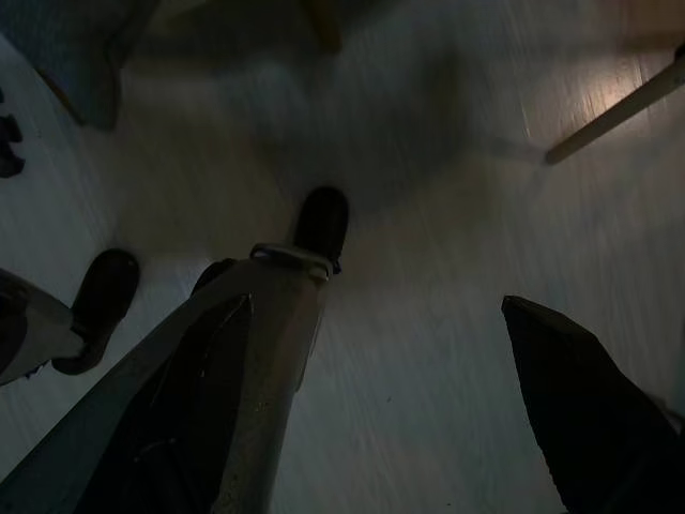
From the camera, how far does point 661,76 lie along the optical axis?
0.404 meters

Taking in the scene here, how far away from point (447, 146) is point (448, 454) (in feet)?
1.543

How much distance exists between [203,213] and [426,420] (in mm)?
456

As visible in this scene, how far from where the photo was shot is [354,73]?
1.919 feet

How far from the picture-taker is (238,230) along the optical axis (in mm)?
617

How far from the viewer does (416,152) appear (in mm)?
610

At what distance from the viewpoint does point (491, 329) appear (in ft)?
2.104

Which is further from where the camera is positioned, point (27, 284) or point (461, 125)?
point (461, 125)

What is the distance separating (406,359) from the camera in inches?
25.69

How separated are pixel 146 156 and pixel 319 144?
0.240 m

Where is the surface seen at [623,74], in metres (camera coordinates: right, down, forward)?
(0.379, -0.238, 0.583)

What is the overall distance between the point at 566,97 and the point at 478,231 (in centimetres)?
21.6

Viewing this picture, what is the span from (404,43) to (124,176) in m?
0.423

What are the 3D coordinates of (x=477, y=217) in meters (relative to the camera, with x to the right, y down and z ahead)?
(0.197, -0.048, 0.630)

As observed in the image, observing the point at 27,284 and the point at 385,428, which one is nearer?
the point at 27,284

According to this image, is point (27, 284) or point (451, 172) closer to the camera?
point (27, 284)

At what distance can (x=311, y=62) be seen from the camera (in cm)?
58.1

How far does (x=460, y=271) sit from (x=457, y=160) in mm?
160

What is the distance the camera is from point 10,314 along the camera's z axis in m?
0.371

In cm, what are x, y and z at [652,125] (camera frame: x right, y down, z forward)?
(42.9, -17.3, 59.8)

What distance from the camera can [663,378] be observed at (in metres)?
0.658
